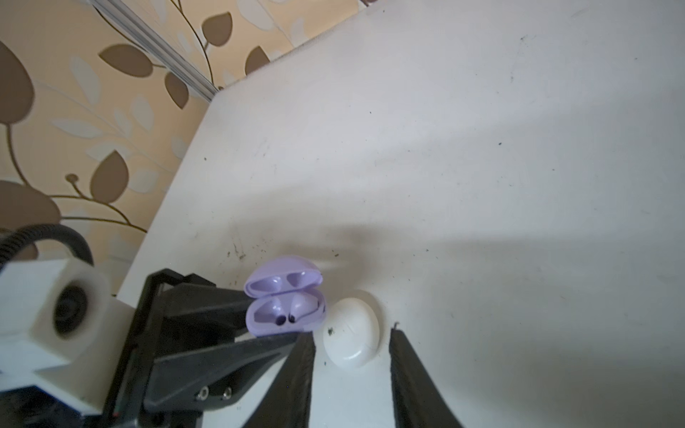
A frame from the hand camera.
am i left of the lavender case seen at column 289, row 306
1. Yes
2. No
2
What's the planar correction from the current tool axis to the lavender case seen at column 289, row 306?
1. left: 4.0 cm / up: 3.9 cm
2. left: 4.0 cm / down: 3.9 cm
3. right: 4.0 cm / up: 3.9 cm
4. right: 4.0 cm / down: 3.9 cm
2
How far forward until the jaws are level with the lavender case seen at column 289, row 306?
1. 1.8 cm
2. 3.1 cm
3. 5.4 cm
3
